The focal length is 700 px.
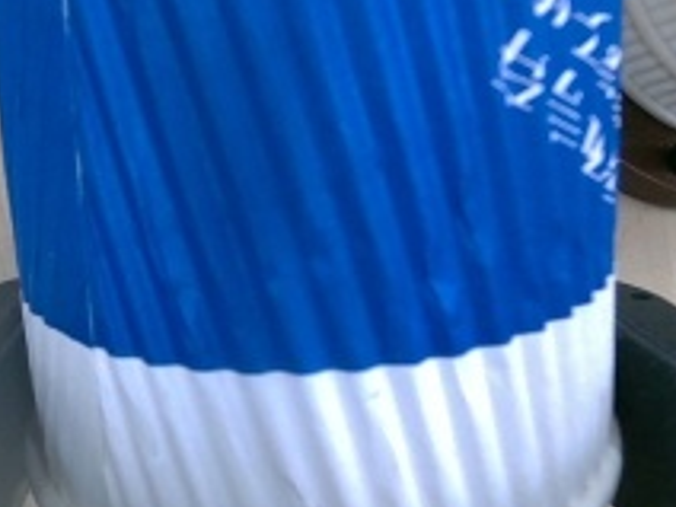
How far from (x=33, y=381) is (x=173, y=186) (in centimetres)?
3.2

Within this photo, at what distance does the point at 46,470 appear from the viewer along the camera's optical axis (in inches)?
2.83

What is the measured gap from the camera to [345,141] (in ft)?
0.18

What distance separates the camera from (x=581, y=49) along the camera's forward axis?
59 millimetres

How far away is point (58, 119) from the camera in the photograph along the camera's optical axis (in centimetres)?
5.5

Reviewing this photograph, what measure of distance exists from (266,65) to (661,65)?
14.6 cm

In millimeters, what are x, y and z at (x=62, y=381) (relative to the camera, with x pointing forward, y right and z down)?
(63, -27, 12)

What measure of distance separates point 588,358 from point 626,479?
25 millimetres

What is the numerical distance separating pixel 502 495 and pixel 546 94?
3.6 centimetres

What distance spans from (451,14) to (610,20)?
0.56 inches

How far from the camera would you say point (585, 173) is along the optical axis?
0.06 meters

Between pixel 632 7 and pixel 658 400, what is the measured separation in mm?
120

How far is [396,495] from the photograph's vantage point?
6.1 cm

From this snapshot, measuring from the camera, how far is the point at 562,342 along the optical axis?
66mm

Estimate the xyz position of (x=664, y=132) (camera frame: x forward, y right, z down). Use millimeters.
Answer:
(187, 81, -30)

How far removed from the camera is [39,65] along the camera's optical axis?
0.180 ft

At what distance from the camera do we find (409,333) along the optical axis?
5.9 cm

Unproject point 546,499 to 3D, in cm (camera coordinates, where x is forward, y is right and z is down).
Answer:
(6.9, 2.0, 2.4)
